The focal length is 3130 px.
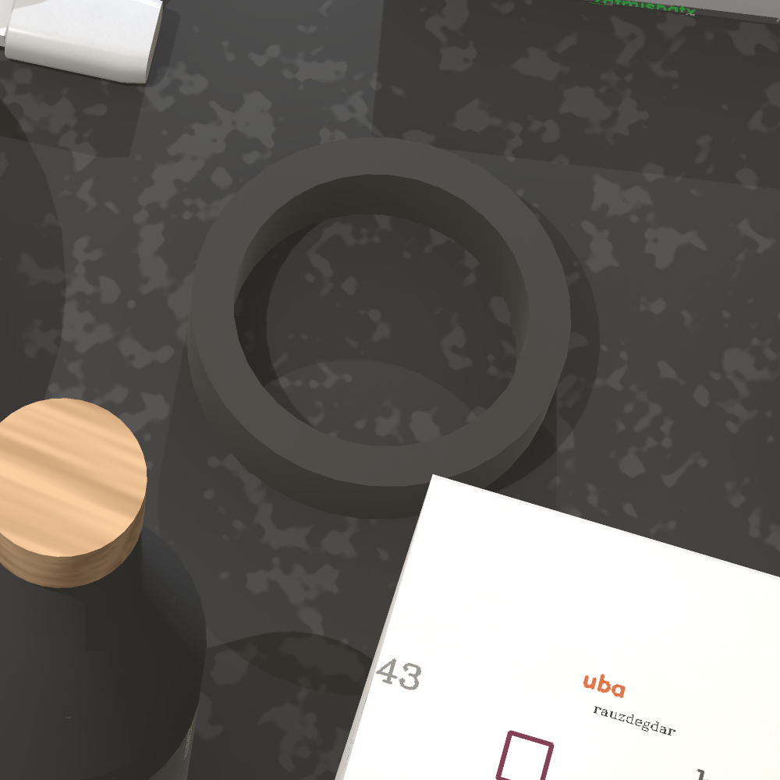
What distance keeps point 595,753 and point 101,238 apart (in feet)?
1.257

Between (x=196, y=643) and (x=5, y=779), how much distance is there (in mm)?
47

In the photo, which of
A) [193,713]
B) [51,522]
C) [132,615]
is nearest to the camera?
[51,522]

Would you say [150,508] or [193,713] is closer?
[193,713]

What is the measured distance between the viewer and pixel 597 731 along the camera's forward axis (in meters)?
0.471

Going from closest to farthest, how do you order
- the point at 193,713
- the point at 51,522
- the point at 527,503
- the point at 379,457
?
the point at 527,503
the point at 51,522
the point at 193,713
the point at 379,457

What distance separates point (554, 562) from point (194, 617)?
0.555ft

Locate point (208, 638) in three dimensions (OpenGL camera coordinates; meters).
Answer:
(-0.046, -0.062, -0.786)

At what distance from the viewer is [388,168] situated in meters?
0.814

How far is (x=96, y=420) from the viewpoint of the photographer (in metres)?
0.558

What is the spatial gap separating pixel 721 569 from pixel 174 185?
37.6cm

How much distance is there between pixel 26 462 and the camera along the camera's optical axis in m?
0.553

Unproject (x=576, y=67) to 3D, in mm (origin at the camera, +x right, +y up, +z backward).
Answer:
(51, 89, -859)

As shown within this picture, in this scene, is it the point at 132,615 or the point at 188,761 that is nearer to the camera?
the point at 132,615

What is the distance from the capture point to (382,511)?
0.798 m

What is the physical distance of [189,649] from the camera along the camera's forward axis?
631mm

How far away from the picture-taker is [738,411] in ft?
2.706

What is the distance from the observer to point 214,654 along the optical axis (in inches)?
30.89

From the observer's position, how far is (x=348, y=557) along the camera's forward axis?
79.8cm

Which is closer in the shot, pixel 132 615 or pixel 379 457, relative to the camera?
pixel 132 615

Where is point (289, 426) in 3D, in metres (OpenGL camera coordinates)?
(-0.025, -0.009, -0.784)

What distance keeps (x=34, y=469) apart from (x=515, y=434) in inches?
10.04
